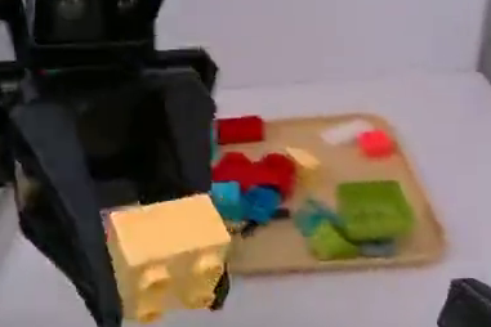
Is the green block near <374, 210> on the left or right of the gripper as seen in the photo? Reply in plain English.
=> The green block near <374, 210>? right.
